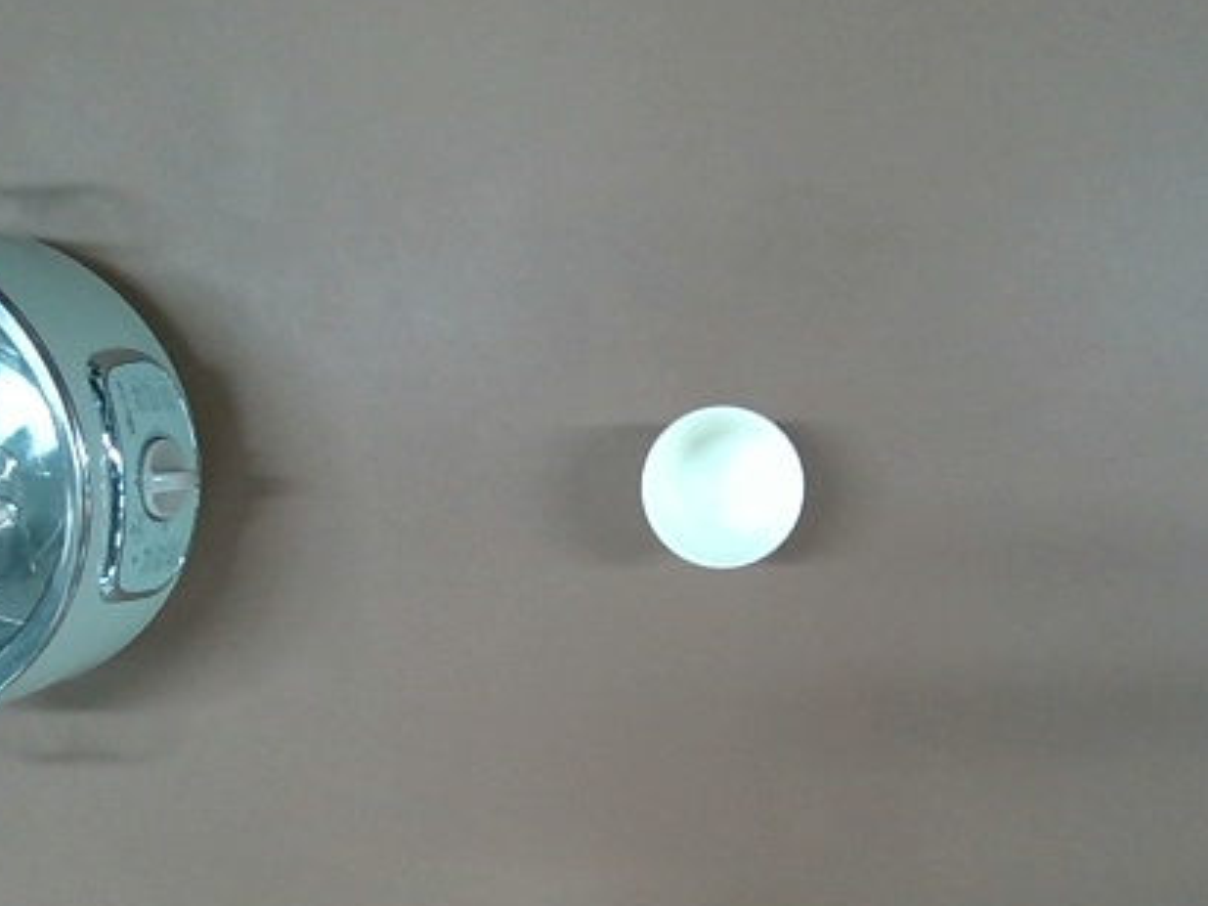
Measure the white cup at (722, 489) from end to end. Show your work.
True size ~ 8.1 cm
Edge pixels: (722, 406), (722, 567)
Apparent size = 567 - 406 = 161 px
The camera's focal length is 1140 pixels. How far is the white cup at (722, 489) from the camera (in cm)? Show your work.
Distance from the camera = focal length * true size / apparent size = 1140 * 8.1 / 161 = 57.4 cm
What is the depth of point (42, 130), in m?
0.61
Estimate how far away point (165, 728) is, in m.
0.66
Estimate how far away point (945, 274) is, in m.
0.60
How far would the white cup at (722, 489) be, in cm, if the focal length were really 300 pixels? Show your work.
Distance from the camera = focal length * true size / apparent size = 300 * 8.1 / 161 = 15.1 cm
